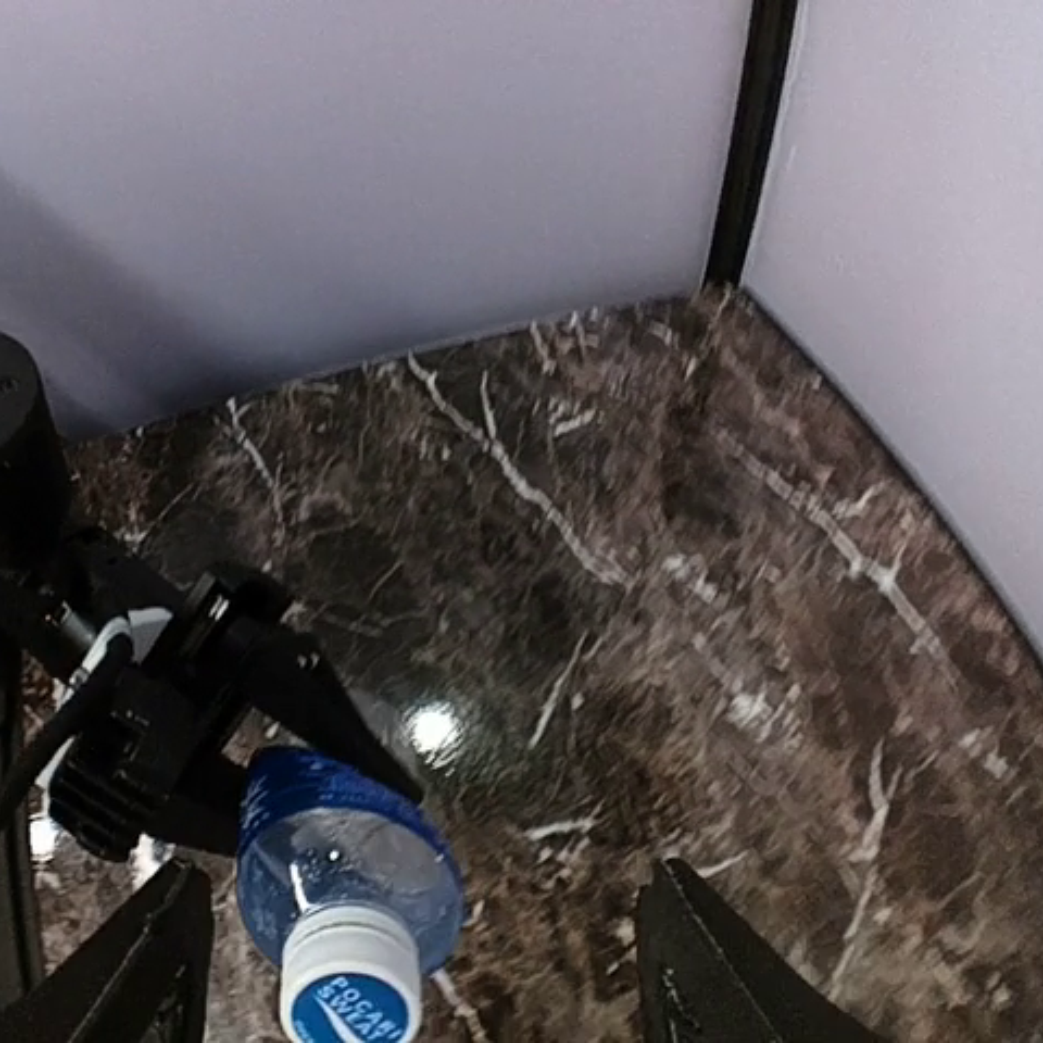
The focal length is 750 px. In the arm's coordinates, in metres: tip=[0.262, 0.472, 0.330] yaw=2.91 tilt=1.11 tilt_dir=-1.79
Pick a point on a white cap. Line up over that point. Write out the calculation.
White cap: pixel (350, 972)
Spot straight below the gripper: (452, 991)
Gap right in the image ≈ -0.018 m
Gap up in the image ≈ -0.007 m, ignoring height (the point only appears above the landing spot because of the viewpoint)
Image right, in the arm's axes = (cos(yaw), sin(yaw)) = (cos(2.91), sin(2.91)) = (-0.973, 0.230)
Image up, in the arm's axes = (-sin(yaw), cos(yaw)) = (-0.230, -0.973)
Move = gap right × image right + gap up × image up = -0.018 × (-0.973, 0.230) + (-0.007) × (-0.230, -0.973) = (0.019, 0.003) m
New position = tip + move = (0.262, 0.472) + (0.019, 0.003) = (0.281, 0.475) m
Distance to move = √(0.019² + 0.003²) = 0.019 m
Lined up before the move (within 0.02 m)? 0.019 < 0.02, so yes
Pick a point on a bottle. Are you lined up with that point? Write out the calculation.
Bottle: pixel (350, 889)
Spot straight below the gripper: (452, 991)
Gap right in the image ≈ -0.022 m
Gap up in the image ≈ 0.016 m
Image right, in the arm's axes = (cos(yaw), sin(yaw)) = (cos(2.91), sin(2.91)) = (-0.973, 0.230)
Image up, in the arm's axes = (-sin(yaw), cos(yaw)) = (-0.230, -0.973)
Move = gap right × image right + gap up × image up = -0.022 × (-0.973, 0.230) + 0.016 × (-0.230, -0.973) = (0.018, -0.021) m
New position = tip + move = (0.262, 0.472) + (0.018, -0.021) = (0.280, 0.451) m
Distance to move = √(0.018² + (-0.021)²) = 0.028 m
Lined up (within 0.02 m)? 0.028 ≥ 0.02, so no
